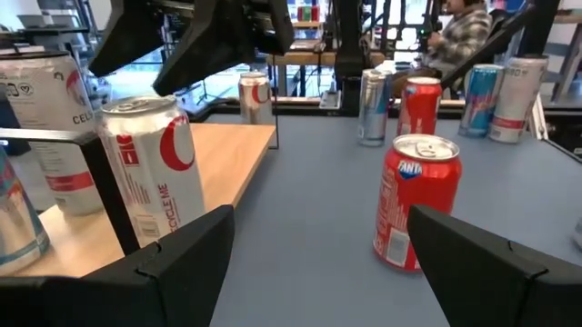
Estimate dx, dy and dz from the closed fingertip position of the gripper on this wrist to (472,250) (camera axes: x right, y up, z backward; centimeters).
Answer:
(3.5, -0.2, 3.6)

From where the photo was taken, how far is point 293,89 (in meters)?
2.57

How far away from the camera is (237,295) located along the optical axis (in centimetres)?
26.4

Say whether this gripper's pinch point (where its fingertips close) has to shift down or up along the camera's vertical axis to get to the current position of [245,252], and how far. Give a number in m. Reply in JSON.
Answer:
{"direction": "down", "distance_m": 0.073}

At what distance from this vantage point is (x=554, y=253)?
0.30 meters

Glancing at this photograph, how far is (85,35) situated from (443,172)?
15.054ft

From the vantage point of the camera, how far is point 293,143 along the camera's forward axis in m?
0.58

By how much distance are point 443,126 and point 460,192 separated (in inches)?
11.00

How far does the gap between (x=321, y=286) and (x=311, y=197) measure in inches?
6.03

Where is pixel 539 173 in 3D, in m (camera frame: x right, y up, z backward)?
(0.381, -0.012, -0.451)

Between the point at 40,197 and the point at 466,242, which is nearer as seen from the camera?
the point at 466,242

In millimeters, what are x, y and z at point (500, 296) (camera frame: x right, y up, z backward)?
(46, -29, -65)

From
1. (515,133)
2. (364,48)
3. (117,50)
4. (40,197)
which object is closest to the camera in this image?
(117,50)

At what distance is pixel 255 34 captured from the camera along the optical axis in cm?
22.8

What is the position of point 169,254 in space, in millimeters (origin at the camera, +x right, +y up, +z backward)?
(-28, -20, -67)

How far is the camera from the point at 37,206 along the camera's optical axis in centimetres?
175.6

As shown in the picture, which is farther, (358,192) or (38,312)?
(358,192)

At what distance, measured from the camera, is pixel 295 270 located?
0.29 m

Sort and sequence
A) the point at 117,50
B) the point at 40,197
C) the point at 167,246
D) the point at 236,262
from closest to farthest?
1. the point at 167,246
2. the point at 117,50
3. the point at 236,262
4. the point at 40,197

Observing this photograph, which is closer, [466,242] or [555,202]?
[466,242]

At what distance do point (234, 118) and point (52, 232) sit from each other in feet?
1.61

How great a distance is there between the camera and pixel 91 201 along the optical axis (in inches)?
11.83

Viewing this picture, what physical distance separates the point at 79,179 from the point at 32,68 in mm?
105

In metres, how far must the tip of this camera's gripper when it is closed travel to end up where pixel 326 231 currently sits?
0.24

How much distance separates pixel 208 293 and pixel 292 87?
259.5 centimetres

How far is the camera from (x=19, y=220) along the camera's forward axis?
22.9 cm

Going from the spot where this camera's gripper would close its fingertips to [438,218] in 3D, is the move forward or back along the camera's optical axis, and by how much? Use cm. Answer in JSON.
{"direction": "back", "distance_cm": 1.9}
